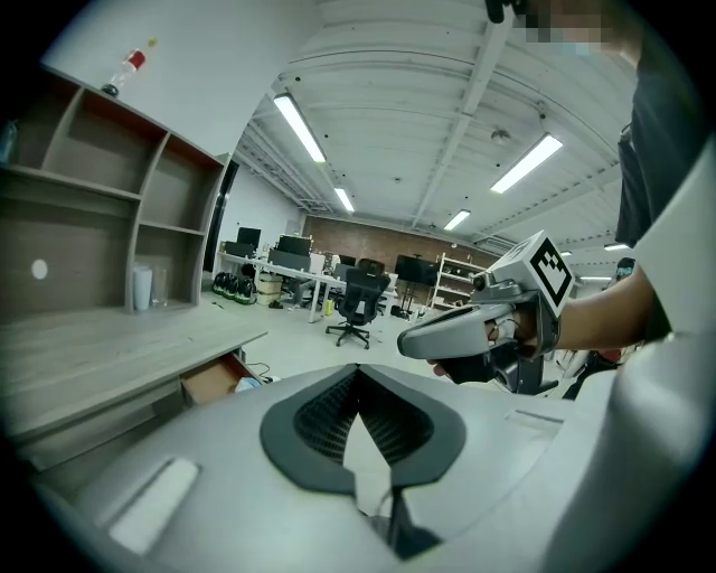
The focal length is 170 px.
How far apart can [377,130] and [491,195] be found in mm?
2342

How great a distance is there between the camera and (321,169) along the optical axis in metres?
2.87

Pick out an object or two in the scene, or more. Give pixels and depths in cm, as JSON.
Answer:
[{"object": "drawer", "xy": [209, 377], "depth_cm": 35.9}]

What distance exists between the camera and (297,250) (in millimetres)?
2700

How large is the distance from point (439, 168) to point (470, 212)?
1.21m

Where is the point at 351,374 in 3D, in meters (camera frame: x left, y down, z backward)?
(0.003, 0.055, -0.094)

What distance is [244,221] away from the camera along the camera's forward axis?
134.87 inches

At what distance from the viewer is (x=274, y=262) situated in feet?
8.94

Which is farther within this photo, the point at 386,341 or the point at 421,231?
the point at 421,231

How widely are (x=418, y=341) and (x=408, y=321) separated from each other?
14.010 feet

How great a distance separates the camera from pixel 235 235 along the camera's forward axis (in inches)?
129.99

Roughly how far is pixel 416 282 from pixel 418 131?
3725 mm

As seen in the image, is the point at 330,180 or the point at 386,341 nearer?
the point at 386,341

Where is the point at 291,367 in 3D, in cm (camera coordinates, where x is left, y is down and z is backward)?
(59.9, 77.9, -139.7)

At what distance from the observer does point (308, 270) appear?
2.63m

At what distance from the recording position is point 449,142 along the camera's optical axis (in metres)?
1.54

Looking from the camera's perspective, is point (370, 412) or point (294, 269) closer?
point (370, 412)

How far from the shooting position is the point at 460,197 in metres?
2.93
